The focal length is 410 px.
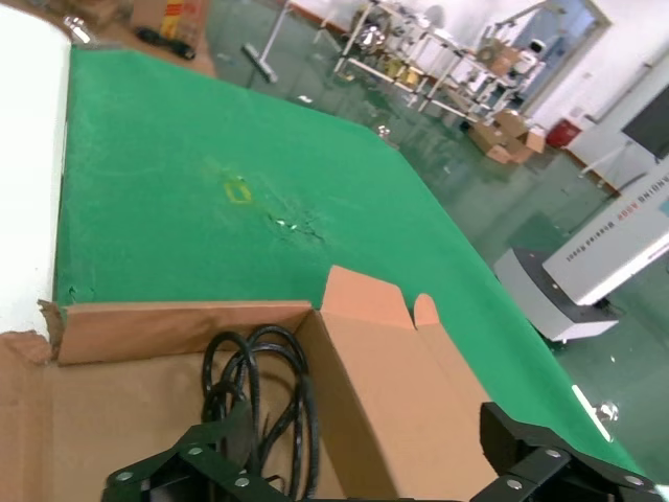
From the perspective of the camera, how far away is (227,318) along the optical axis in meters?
0.297

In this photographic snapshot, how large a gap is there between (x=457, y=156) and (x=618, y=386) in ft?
8.300

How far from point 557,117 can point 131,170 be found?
689.7cm

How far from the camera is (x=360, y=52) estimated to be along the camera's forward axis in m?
4.725

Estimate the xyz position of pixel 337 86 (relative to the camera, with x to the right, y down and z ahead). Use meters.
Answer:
(0.003, -1.577, 3.856)

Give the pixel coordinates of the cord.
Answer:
(261, 382)

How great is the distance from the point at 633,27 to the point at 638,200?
507.3 cm

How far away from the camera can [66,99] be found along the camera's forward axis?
1.501 feet

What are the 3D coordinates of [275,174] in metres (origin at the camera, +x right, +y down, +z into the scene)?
(-0.083, -0.108, 0.556)

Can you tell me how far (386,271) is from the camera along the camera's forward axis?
52.8 centimetres

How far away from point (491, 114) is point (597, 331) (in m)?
3.539

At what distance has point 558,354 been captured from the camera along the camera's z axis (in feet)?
7.483

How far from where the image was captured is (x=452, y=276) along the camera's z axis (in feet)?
1.981

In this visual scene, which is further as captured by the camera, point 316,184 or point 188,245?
point 316,184

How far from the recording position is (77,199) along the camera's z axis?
35.8 centimetres

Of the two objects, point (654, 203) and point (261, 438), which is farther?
point (654, 203)

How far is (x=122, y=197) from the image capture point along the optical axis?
38.9cm

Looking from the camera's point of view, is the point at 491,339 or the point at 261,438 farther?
the point at 491,339
